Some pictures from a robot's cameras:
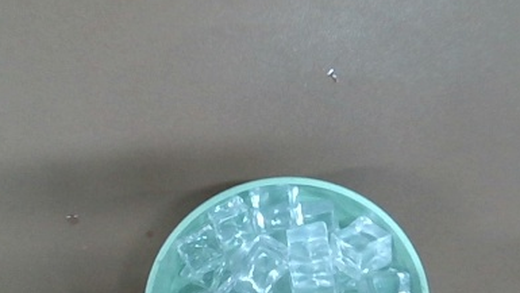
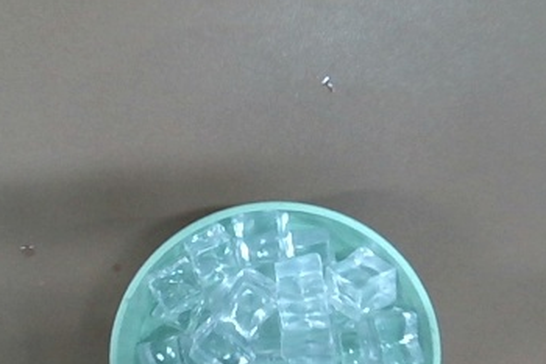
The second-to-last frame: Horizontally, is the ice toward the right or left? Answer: right
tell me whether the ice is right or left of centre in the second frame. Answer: right
